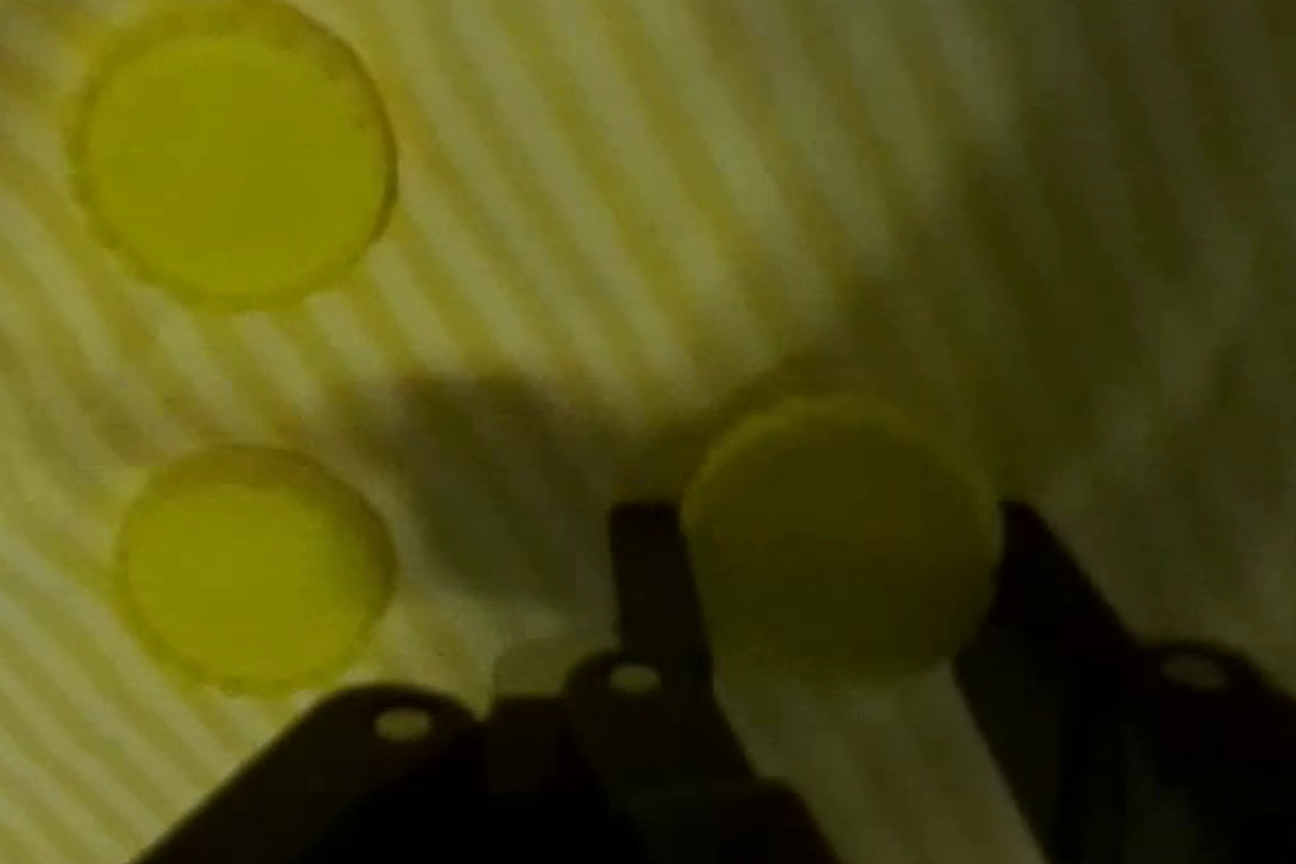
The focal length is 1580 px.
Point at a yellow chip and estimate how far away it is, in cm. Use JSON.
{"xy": [231, 125], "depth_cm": 15.6}
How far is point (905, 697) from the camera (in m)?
0.186
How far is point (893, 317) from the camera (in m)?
0.162
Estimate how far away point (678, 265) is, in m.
0.162
